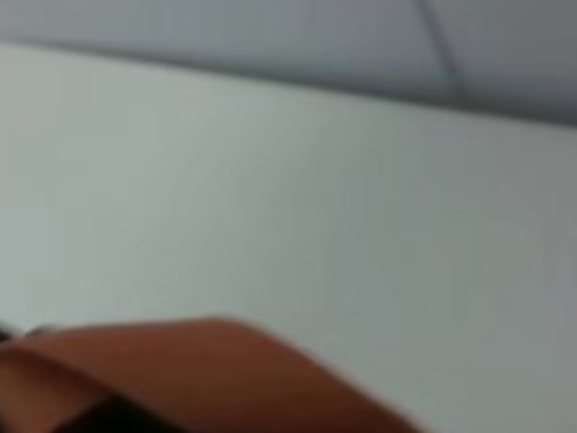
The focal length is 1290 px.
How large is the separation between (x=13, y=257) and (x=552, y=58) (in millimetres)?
270

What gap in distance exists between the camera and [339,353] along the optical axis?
48.3 cm

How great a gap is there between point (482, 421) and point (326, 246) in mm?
118

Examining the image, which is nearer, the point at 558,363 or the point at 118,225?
the point at 558,363

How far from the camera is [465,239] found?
0.494 m

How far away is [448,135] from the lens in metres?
0.538

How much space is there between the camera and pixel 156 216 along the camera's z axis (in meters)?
0.588

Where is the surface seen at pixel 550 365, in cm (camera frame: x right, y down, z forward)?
(8.8, 5.0, 43.8)

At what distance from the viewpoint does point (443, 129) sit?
542 mm

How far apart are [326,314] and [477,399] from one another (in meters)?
0.080

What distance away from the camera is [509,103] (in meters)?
0.544

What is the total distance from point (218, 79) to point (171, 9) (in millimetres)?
40

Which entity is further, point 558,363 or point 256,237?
point 256,237

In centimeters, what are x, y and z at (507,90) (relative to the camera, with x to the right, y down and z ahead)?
(8.9, -5.1, 53.8)

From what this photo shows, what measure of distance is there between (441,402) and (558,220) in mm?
84

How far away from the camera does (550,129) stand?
51.4 centimetres

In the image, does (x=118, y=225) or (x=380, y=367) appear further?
(x=118, y=225)

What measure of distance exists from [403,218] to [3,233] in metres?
0.221

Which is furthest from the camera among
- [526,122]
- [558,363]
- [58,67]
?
[58,67]

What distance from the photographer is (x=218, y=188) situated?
58.3 cm

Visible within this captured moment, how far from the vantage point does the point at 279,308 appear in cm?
51.3

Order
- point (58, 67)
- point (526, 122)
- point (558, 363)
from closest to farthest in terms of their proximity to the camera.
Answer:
1. point (558, 363)
2. point (526, 122)
3. point (58, 67)

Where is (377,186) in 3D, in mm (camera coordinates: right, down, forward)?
(37, -12, 536)
